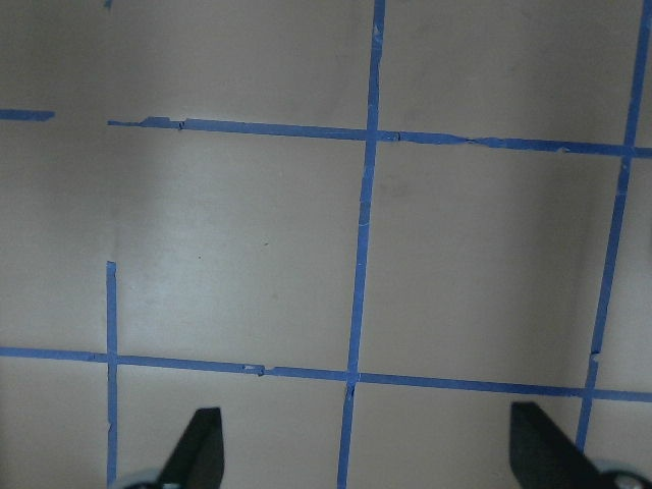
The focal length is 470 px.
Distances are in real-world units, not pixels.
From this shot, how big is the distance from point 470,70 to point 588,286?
0.237m

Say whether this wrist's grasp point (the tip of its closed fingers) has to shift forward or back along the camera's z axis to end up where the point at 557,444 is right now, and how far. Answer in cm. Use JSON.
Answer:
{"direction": "back", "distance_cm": 4.1}

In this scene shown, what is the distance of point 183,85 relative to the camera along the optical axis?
0.440 metres

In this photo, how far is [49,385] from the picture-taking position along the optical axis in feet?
1.609

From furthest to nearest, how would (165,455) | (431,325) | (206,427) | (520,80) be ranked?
(165,455)
(431,325)
(520,80)
(206,427)

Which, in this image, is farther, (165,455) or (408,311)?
(165,455)

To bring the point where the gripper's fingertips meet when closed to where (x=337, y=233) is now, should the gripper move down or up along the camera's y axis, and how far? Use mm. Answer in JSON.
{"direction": "up", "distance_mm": 67}

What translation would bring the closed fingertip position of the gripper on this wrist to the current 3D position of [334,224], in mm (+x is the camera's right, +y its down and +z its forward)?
(-8, -76, 297)

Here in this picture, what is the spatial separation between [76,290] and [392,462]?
14.52 inches

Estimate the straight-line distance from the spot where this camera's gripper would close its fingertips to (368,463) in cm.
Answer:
37.8

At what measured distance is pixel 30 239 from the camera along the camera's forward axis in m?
0.466

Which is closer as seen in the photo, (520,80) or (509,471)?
(520,80)

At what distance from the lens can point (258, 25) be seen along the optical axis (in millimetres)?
430

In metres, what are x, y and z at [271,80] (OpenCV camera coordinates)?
(-0.056, -0.149, 0.437)

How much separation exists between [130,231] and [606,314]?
1.557ft

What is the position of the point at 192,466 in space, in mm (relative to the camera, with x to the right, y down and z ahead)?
(-34, 54, 113)

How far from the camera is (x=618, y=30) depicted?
421 mm

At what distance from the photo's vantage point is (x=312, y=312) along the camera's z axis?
470 millimetres

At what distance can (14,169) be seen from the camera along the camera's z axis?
45.6 centimetres

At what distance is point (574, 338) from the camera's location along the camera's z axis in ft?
1.531

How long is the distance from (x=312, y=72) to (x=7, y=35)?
0.288 meters

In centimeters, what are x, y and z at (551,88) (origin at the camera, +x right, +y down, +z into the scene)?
(20.2, -14.1, 43.1)

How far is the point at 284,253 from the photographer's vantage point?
462mm

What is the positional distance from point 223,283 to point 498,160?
0.291 meters

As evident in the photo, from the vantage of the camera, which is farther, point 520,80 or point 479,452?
point 479,452

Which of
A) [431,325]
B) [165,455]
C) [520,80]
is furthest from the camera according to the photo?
[165,455]

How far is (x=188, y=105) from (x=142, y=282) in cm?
18.0
